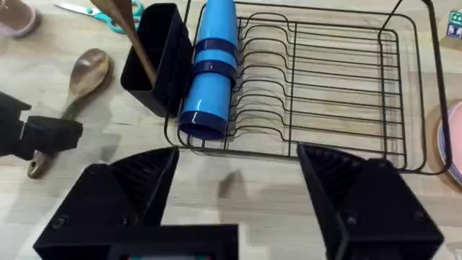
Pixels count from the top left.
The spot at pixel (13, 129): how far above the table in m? 0.152 m.
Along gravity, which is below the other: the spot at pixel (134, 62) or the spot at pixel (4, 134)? The spot at pixel (134, 62).
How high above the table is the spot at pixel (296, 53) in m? 0.000 m.
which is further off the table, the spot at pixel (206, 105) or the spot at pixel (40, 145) The spot at pixel (40, 145).
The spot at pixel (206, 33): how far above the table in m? 0.091 m.
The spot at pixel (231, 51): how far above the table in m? 0.079 m.
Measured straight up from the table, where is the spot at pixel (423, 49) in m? 0.000 m.
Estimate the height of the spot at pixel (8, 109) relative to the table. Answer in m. 0.163 m.
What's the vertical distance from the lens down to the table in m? 0.456 m.
